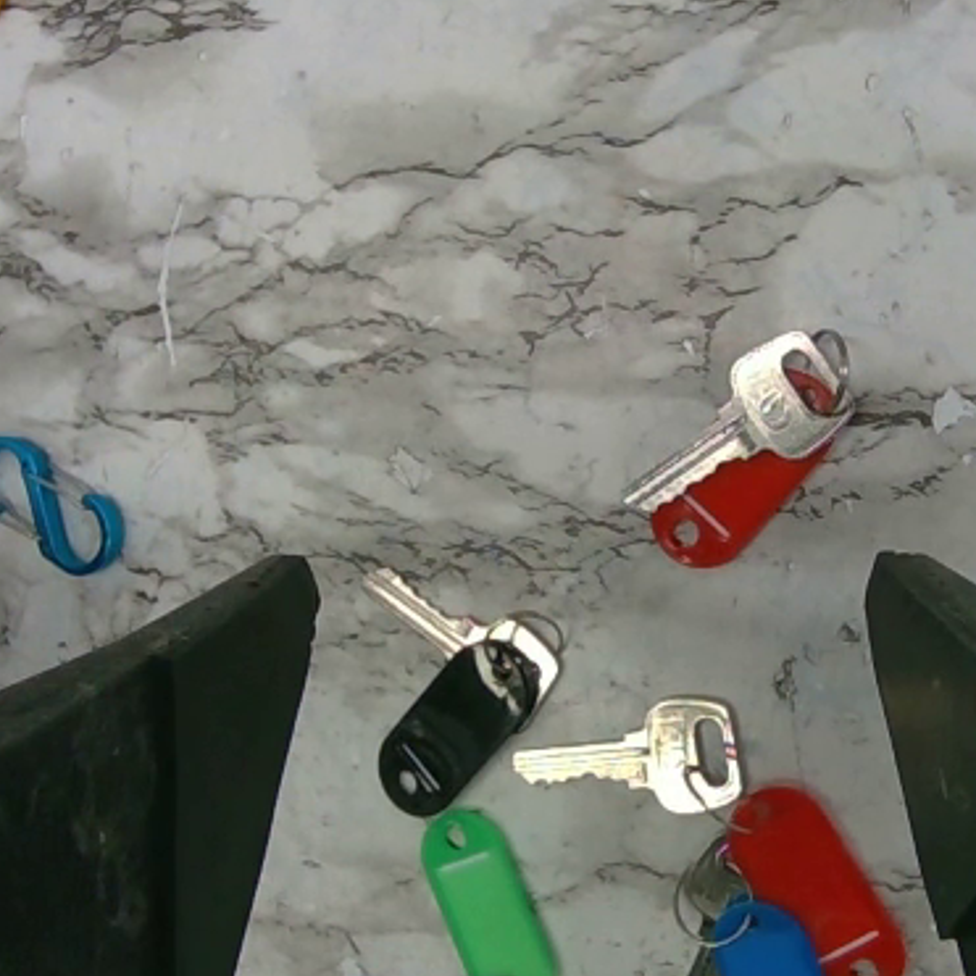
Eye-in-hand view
**Question:** If x-coordinates increased from the right edge toward the left edge, would the blue clip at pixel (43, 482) have a higher x-coordinate than the red-tagged key at pixel (798, 864)?
**Answer:** yes

**Question:** Which way would a fan aimed from the black-tagged key at pixel (482, 693) at the blue clip push the air, right or left as seen by the camera?
**Answer:** left

**Question:** If this photo were rotated 90 degrees clockwise, would the black-tagged key at pixel (482, 693) be above or below the red-tagged key at pixel (798, 864)?
**Answer:** above

